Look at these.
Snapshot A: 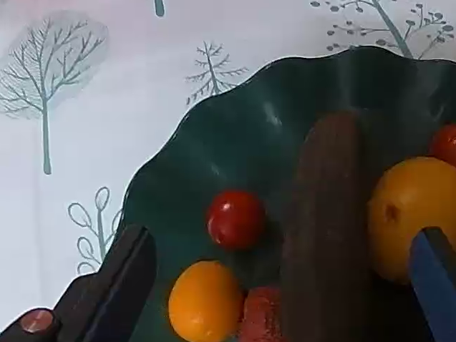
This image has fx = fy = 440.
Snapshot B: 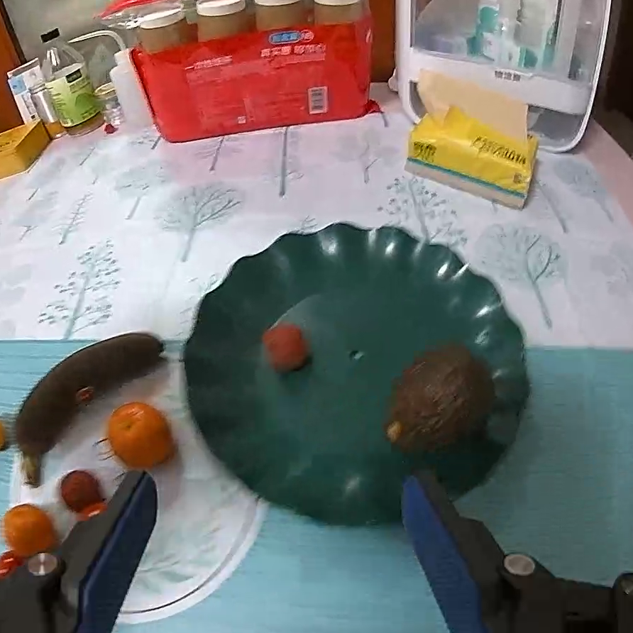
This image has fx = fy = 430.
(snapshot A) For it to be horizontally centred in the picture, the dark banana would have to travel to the left.
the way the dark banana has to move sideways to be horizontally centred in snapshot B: right.
